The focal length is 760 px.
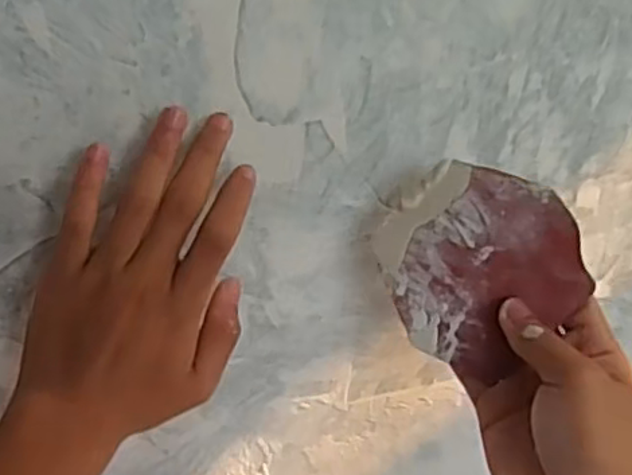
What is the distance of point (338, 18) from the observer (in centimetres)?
39.0

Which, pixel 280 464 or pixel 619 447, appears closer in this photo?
pixel 619 447

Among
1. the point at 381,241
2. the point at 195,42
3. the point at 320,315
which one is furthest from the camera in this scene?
the point at 320,315

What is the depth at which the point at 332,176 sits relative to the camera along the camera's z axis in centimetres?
42.0

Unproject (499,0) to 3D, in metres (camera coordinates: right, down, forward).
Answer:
(0.096, -0.125, 0.413)

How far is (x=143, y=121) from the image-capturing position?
375mm

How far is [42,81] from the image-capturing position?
0.353 m

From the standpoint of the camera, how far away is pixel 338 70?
1.308ft

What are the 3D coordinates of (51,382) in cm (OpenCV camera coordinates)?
(-12.1, 6.7, 34.3)

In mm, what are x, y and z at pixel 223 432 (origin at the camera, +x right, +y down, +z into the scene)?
(-56, 118, 458)

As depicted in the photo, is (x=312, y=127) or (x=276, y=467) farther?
(x=276, y=467)

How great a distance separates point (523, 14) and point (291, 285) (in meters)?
0.194

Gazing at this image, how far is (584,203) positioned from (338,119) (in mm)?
175

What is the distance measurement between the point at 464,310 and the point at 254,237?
11.8 centimetres

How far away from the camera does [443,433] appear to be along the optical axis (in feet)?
1.674

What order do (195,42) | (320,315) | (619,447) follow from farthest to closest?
(320,315), (195,42), (619,447)

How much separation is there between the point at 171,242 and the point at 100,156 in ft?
0.167

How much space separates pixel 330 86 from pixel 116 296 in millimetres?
153

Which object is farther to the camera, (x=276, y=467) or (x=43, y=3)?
(x=276, y=467)

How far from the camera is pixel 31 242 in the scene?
37.7 centimetres

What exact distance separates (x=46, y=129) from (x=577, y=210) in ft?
1.035

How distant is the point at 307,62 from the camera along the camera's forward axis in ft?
1.285

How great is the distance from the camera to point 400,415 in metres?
0.498
